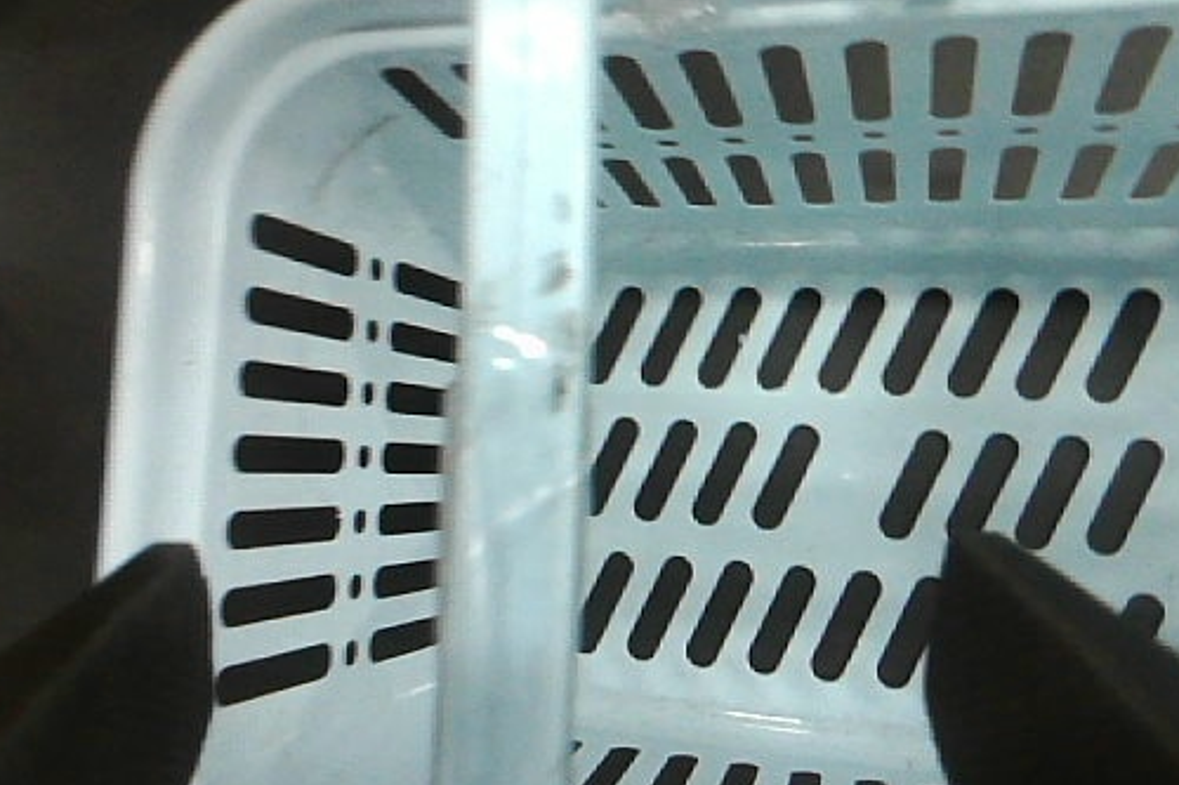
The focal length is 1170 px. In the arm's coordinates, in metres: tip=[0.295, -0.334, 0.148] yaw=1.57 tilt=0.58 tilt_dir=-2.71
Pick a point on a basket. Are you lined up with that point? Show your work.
Basket: at (826, 269)
Going straight down, the gripper lands at: (577, 616)
Error right in the picture ≈ 0.020 m
Error up in the picture ≈ 0.079 m
Picture right, in the arm's axes = (cos(yaw), sin(yaw)) = (cos(1.57), sin(1.57)) = (0.001, 1.000)
Picture up, in the arm's axes = (-sin(yaw), cos(yaw)) = (-1.000, 0.001)
Move = error right × picture right + error up × picture up = 0.020 × (0.001, 1.000) + 0.079 × (-1.000, 0.001) = (-0.079, 0.020) m
Goal = tip + move = (0.295, -0.334) + (-0.079, 0.020) = (0.216, -0.314) m
Length of the move = √((-0.079)² + 0.020²) = 0.081 m
Lined up (within 0.02 m)? 0.081 ≥ 0.02, so no
